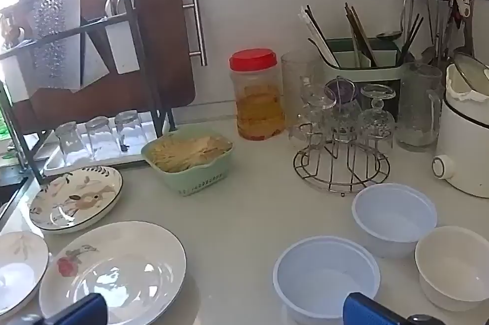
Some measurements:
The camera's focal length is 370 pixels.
Which is nearest the camera out of the red-capped jar at pixel (x=254, y=68) and the white bowl at pixel (x=317, y=272)? -> The white bowl.
If I drew a straight line from the white bowl at pixel (x=317, y=272) to the red-capped jar at pixel (x=254, y=68), how long would it be? I need it in cm. A rough figure will do. Spell it out. -> Forty centimetres.
Looking at the red-capped jar at pixel (x=254, y=68), how wide is it? I need it in cm. A rough figure will do. Spell it out. -> Nine centimetres.
